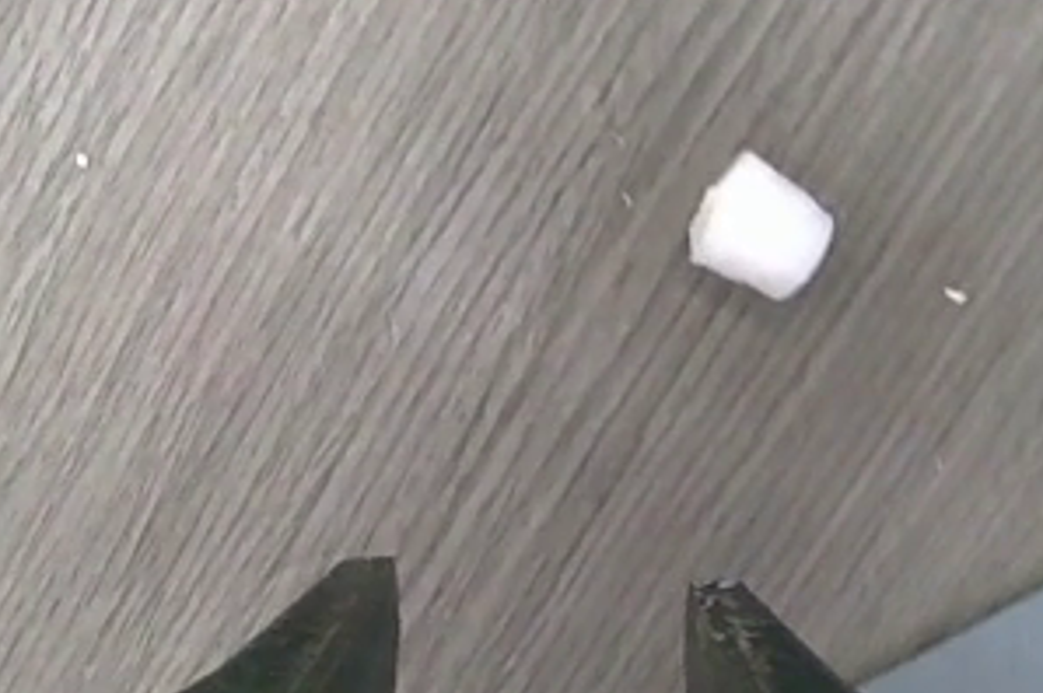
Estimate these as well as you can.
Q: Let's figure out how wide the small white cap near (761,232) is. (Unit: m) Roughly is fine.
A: roughly 0.02 m
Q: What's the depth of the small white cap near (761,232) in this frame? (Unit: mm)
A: roughly 183 mm
